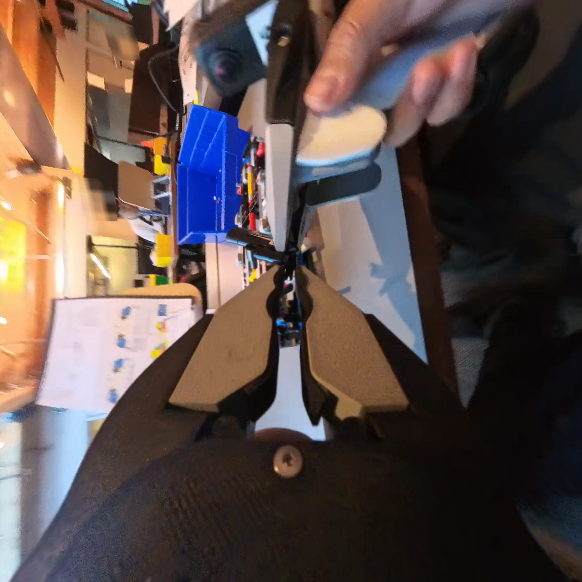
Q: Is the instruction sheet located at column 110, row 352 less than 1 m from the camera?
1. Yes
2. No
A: 1
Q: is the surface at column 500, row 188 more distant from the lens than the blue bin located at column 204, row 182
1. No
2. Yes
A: 1
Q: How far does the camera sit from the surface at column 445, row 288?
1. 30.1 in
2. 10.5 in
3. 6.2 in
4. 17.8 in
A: 4
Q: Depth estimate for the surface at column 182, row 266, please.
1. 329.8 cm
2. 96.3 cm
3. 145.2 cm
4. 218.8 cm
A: 4
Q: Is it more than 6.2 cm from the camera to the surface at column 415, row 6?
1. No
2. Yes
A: 2
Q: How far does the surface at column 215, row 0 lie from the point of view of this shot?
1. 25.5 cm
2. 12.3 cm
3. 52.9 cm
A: 1
